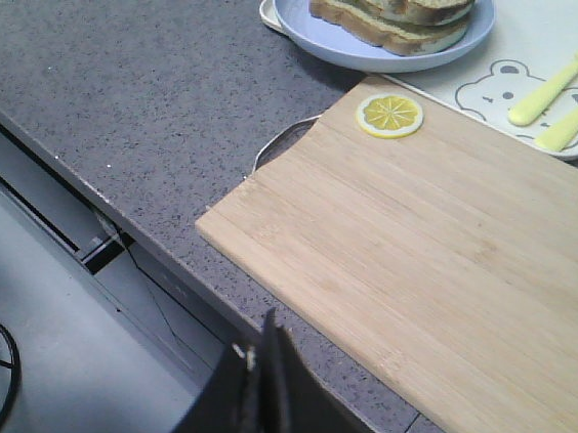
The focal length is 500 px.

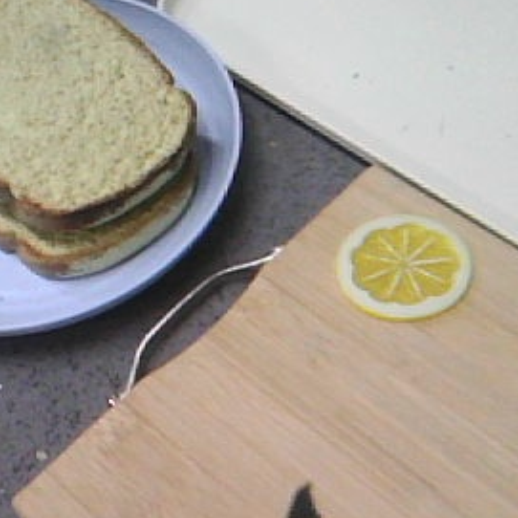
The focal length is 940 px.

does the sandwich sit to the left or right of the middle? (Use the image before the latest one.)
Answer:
right
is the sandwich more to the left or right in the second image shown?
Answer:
left
